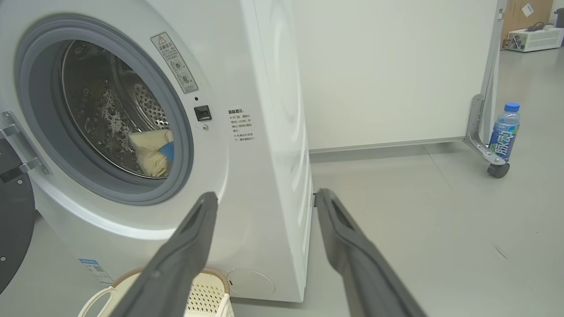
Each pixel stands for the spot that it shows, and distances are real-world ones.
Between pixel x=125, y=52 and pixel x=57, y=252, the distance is 97.4 cm.
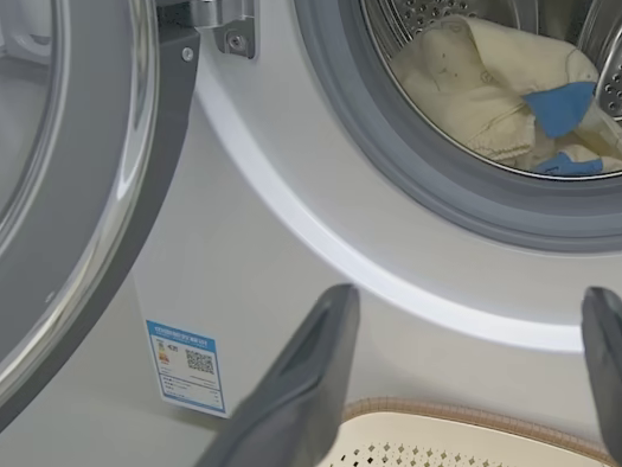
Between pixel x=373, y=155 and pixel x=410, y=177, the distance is 2.8 cm.
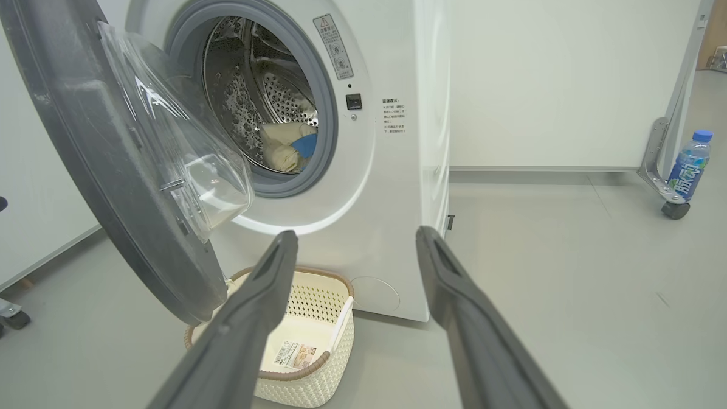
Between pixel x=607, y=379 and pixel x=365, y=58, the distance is 64.2 cm.
